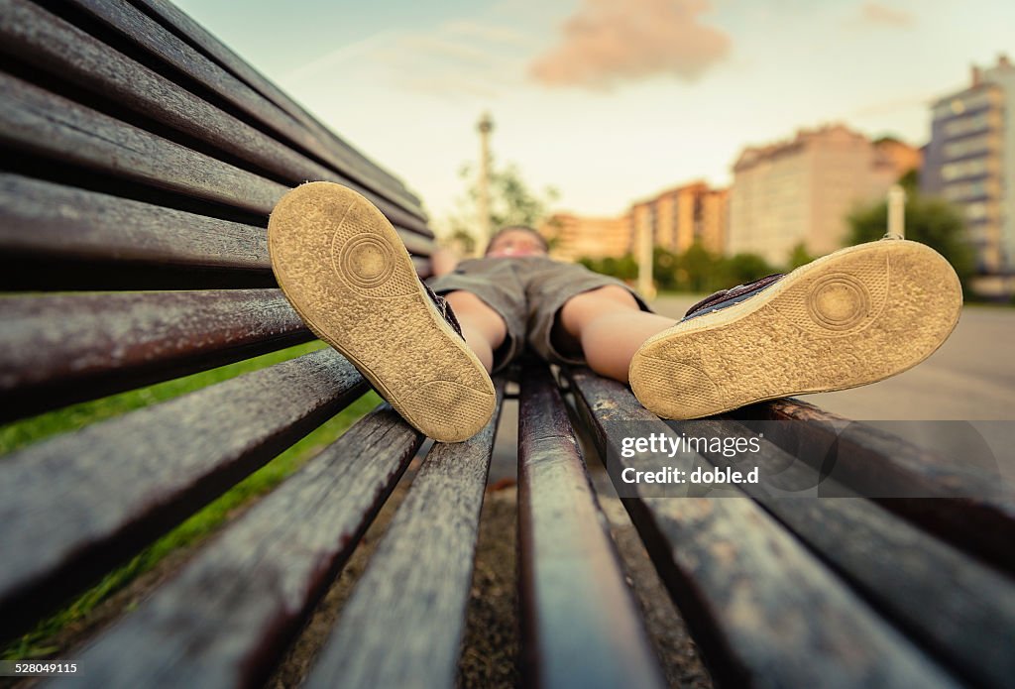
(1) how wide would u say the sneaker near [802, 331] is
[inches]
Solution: 2.9 inches.
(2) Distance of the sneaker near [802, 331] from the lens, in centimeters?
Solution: 38.1 centimeters.
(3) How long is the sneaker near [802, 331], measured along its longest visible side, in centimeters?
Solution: 20.4 centimeters.
